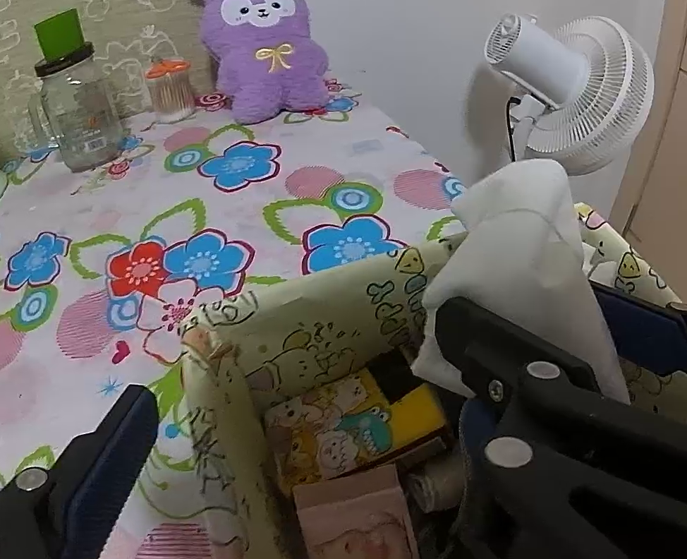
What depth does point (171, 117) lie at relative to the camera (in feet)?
1.625

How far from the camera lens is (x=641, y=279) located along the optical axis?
0.160m

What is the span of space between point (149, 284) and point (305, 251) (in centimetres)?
11.9

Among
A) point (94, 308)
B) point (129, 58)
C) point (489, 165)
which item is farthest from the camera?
point (489, 165)

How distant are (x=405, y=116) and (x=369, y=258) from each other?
631mm

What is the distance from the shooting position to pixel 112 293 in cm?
29.1

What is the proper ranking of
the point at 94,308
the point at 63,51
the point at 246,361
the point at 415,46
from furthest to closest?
1. the point at 415,46
2. the point at 63,51
3. the point at 94,308
4. the point at 246,361

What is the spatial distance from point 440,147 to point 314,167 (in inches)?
18.89

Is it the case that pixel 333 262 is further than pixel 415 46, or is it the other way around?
pixel 415 46

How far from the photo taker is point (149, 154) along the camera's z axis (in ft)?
1.443

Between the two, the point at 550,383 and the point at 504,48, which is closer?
the point at 550,383

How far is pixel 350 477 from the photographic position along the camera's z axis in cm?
14.9

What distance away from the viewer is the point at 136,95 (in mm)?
522

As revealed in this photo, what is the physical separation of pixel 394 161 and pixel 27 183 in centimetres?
44.3

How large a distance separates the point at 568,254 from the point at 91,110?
46.9 cm

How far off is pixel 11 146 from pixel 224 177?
39.2 cm

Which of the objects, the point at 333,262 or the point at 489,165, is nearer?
the point at 333,262

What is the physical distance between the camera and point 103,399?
0.753 ft

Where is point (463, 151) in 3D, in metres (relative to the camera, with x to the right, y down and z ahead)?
(0.244, -0.256, 0.828)

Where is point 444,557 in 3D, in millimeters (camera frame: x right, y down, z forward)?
(42, 110, 144)

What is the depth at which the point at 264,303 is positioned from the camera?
0.154 meters

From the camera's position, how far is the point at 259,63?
43.9 centimetres

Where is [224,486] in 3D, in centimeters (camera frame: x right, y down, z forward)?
(-3.2, 5.8, 10.8)
